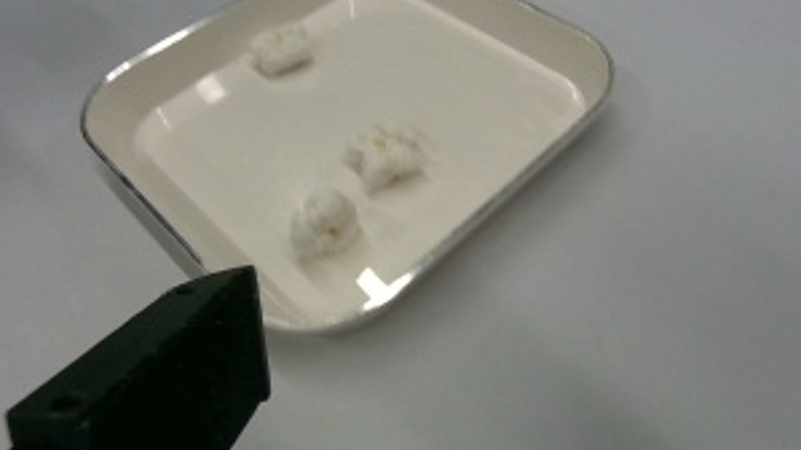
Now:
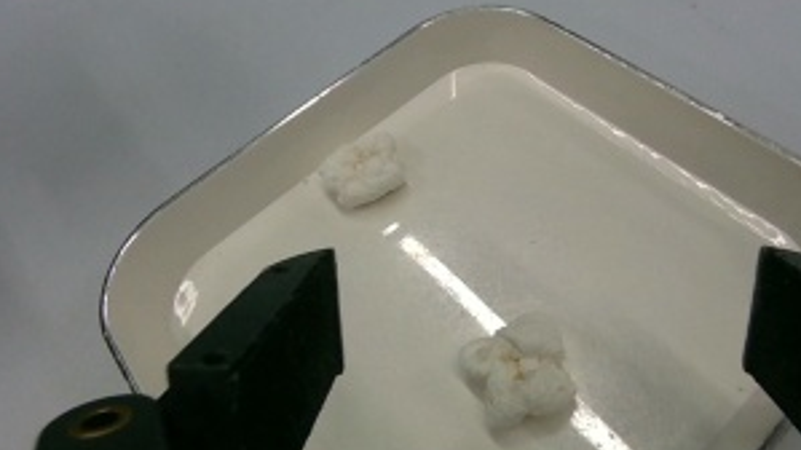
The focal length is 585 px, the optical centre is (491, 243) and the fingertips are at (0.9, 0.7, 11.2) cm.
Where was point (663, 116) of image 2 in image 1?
[489, 8]
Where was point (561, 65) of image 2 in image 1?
out of view
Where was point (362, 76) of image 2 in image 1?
out of view
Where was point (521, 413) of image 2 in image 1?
[387, 171]
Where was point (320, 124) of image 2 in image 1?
[246, 22]
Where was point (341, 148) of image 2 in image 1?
[264, 33]
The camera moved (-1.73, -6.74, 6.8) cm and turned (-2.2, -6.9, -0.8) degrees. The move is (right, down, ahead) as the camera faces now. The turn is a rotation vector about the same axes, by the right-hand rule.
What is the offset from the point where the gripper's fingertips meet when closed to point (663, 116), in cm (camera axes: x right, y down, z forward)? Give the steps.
Match in image 1: (489, 8)
Lens distortion: small
With the camera's turn undone = (489, 8) rotated by (2.2, 6.9, 0.8) degrees = (564, -20)
Parallax in y = -20 - 116 = -136 px
Pixels from centre = -20 - 243 = -263 px
Depth = (focal length * move down - pixels from centre * move ahead) / parallax = (585 * (-6.74) - (-263) * 6.8) / (-136) = (-3942.9 - (-1788.4)) / (-136) = -2154.5 / (-136) = 15.8 cm
Right of the camera = (x - centre x) * depth / focal length = (663 - 491) * 15.8 / 585 = 4.6 cm
Down from the camera = (y - centre y) * depth / focal length = (116 - 243) * 15.8 / 585 = -3.4 cm
Offset = (right, down, depth) - fingertips = (4.6, -3.4, 15.8) - (0.9, 0.7, 11.2) = (3.7, -4.1, 4.6) cm
Would closing now pinch that exact spot? no
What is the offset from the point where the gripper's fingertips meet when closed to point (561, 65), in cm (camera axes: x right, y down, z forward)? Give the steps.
Match in image 1: out of view, so can't triangulate
Depth: about 18.0 cm
Right of the camera = (x - centre x) * depth / focal length = (561 - 491) * 18.0 / 585 = 2.2 cm
Down from the camera = (y - centre y) * depth / focal length = (65 - 243) * 18.0 / 585 = -5.5 cm
Offset = (right, down, depth) - fingertips = (2.2, -5.5, 18.0) - (0.9, 0.7, 11.2) = (1.3, -6.2, 6.8) cm
Would closing now pinch that exact spot? no
